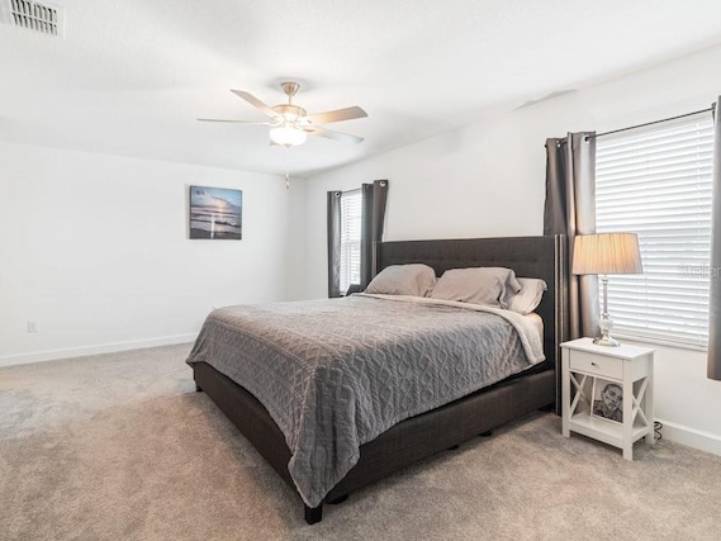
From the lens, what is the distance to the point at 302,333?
7.16 feet

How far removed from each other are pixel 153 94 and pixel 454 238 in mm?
2903

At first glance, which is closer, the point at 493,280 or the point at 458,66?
the point at 458,66

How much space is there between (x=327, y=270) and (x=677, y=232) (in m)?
4.16

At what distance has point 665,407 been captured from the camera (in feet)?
8.70

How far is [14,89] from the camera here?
9.29ft

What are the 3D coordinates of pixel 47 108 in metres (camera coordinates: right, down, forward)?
(-2.61, -1.35, 3.20)

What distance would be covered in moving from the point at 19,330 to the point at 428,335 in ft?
14.9

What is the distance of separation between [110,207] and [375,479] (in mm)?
4538

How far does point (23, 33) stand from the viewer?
7.02 ft

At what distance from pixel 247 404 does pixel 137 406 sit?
1.36 metres

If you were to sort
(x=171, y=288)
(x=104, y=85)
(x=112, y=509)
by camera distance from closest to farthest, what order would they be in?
(x=112, y=509) → (x=104, y=85) → (x=171, y=288)

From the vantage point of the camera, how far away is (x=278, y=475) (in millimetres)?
2103

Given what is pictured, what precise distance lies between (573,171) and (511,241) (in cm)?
71

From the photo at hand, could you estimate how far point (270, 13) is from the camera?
2.00 m

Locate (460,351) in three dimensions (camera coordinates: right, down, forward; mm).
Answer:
(592, 483, 2352)

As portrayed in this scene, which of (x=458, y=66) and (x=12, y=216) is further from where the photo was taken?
(x=12, y=216)

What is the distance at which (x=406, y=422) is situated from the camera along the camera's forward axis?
2054 millimetres

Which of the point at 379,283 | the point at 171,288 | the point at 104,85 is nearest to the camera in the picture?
the point at 104,85

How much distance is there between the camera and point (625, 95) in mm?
2810

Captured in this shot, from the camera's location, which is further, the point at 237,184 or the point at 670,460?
the point at 237,184

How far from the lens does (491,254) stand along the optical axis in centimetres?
354

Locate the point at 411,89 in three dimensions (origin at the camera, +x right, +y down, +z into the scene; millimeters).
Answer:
(378, -1361, 2966)
